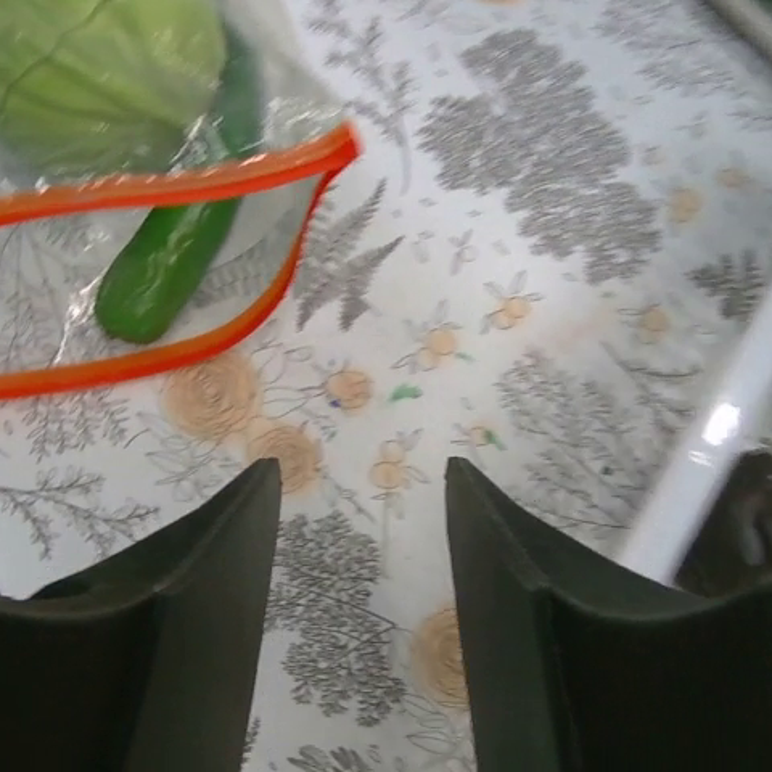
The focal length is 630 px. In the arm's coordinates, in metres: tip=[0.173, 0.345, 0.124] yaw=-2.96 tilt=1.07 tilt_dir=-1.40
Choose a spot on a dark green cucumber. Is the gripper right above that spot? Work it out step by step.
Dark green cucumber: at (153, 277)
Going straight down, the gripper lands at: (358, 492)
Offset right in the picture ≈ -0.079 m
Offset up in the picture ≈ 0.080 m
Picture right, in the arm's axes = (cos(yaw), sin(yaw)) = (cos(-2.96), sin(-2.96)) = (-0.984, -0.181)
Picture up, in the arm's axes = (-sin(yaw), cos(yaw)) = (0.181, -0.984)
Move = offset right × picture right + offset up × picture up = -0.079 × (-0.984, -0.181) + 0.080 × (0.181, -0.984) = (0.092, -0.064) m
New position = tip + move = (0.173, 0.345) + (0.092, -0.064) = (0.265, 0.281) m
Length of the move = √(0.092² + (-0.064)²) = 0.112 m
Lined up (within 0.02 m)? 0.112 ≥ 0.02, so no
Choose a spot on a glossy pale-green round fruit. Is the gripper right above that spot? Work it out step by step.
Glossy pale-green round fruit: at (89, 87)
Going straight down, the gripper lands at: (358, 492)
Offset right in the picture ≈ -0.094 m
Offset up in the picture ≈ 0.134 m
Picture right, in the arm's axes = (cos(yaw), sin(yaw)) = (cos(-2.96), sin(-2.96)) = (-0.984, -0.181)
Picture up, in the arm's axes = (-sin(yaw), cos(yaw)) = (0.181, -0.984)
Move = offset right × picture right + offset up × picture up = -0.094 × (-0.984, -0.181) + 0.134 × (0.181, -0.984) = (0.117, -0.115) m
New position = tip + move = (0.173, 0.345) + (0.117, -0.115) = (0.290, 0.230) m
Length of the move = √(0.117² + (-0.115)²) = 0.164 m
Lined up (within 0.02 m)? 0.164 ≥ 0.02, so no
